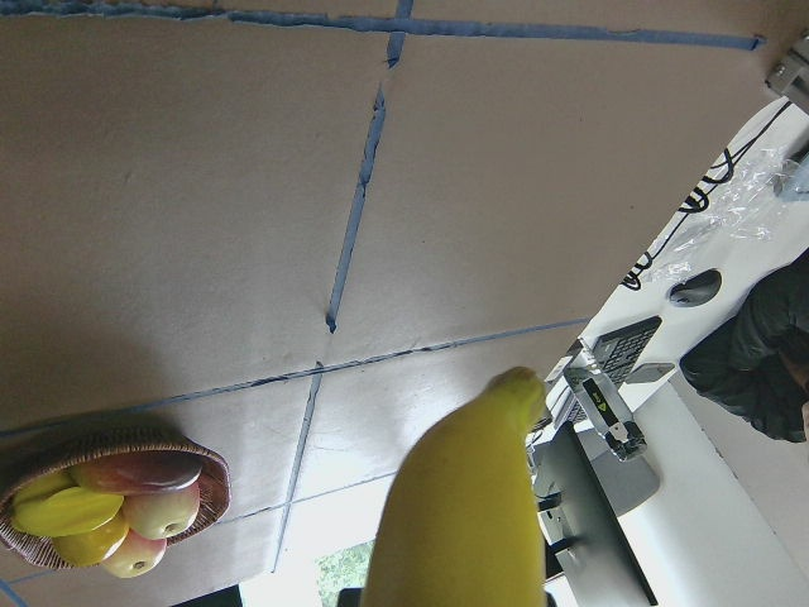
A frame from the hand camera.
The basket has a depth from the camera of twenty-two inches.
The banana seen at (468, 454) sits eight inches from the camera.
The estimated depth of the pink fruit seen at (135, 473) from the camera is twenty-two inches.
